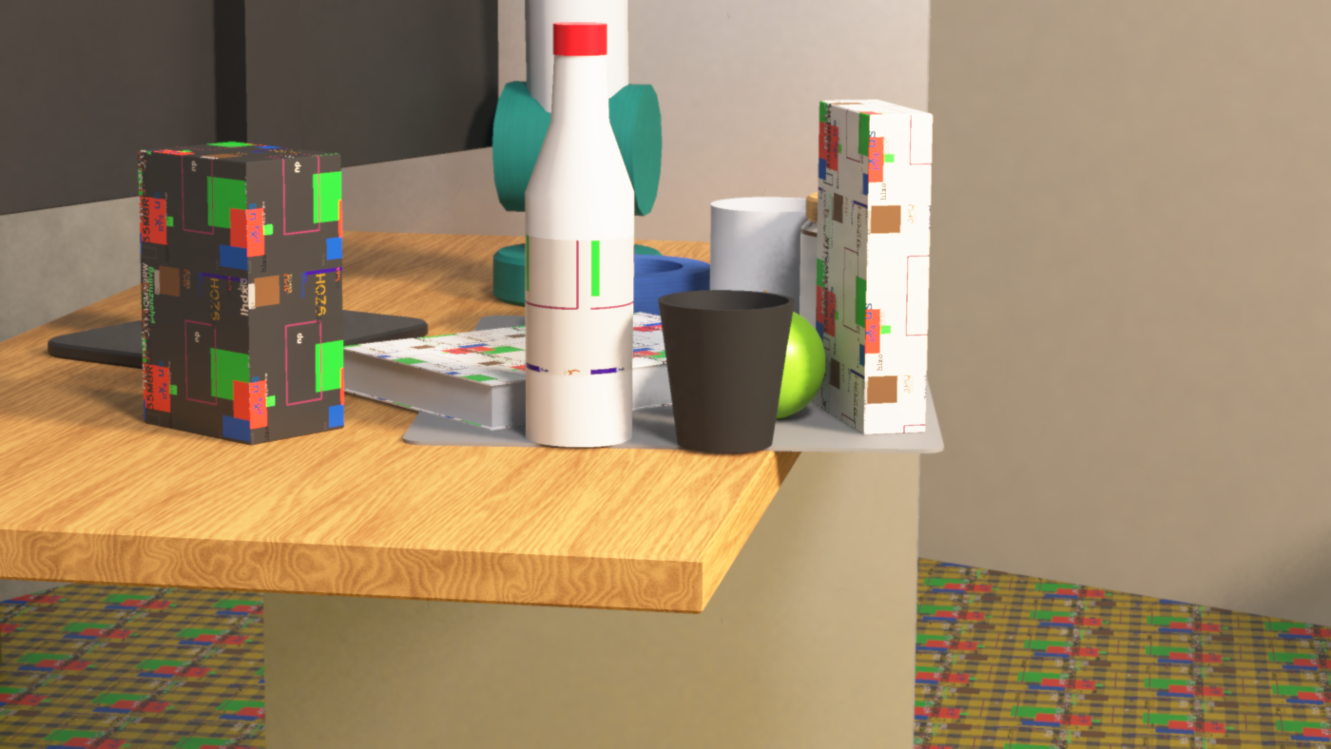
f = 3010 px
Q1. Determine the physical width of the bottle at [579, 259]. Answer in cm. Reply in plain English.
A1. Edge to edge, the bottle at [579, 259] spans 6 cm.

Q2. Tell me how far into the scene the bottle at [579, 259] sits, measured from the camera. Answer in cm. Reply in plain English.
A2. From the viewpoint of this photo, the bottle at [579, 259] is 164 cm away.

Q3. How long is the bottle at [579, 259], measured along its longest visible side? Answer in cm. Reply in plain English.
A3. The estimate for the length of the bottle at [579, 259] is 23 cm.

Q4. How long would a straight line from the monitor at [236, 89] to the box at [874, 263] be? Answer in cm. Reply in plain English.
A4. The 3D distance between the monitor at [236, 89] and the box at [874, 263] comes to 48 cm.

Q5. Which is the closer of the two, the box at [874, 263] or the monitor at [236, 89]? Reply in plain English.
A5. Of the box at [874, 263] and the monitor at [236, 89], the lower depth value goes to the box.

